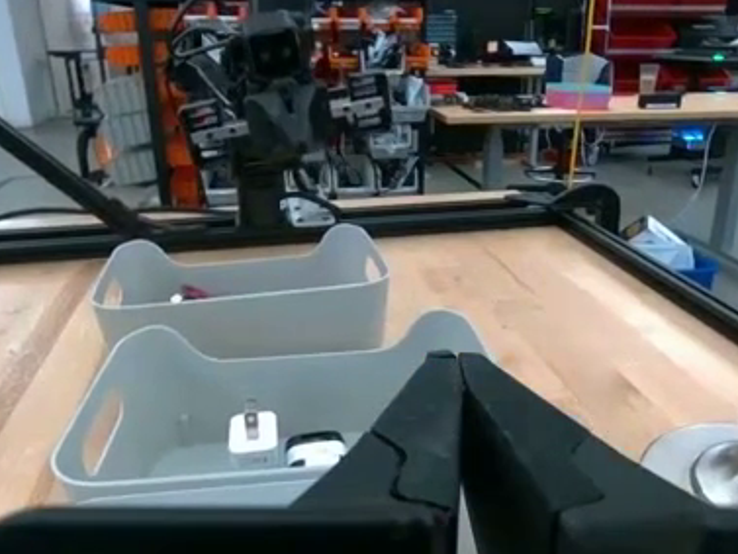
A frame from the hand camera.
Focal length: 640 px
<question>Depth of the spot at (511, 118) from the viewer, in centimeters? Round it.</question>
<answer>Approx. 216 centimeters.</answer>
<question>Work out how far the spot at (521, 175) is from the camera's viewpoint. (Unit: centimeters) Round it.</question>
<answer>Approx. 347 centimeters.</answer>
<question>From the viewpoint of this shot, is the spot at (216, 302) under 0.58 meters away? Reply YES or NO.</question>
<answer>YES.</answer>
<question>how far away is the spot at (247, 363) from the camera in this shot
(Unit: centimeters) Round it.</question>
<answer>Approx. 36 centimeters.</answer>
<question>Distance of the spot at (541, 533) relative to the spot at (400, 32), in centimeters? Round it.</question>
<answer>Approx. 212 centimeters.</answer>
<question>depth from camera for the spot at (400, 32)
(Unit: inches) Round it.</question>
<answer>Approx. 80 inches.</answer>
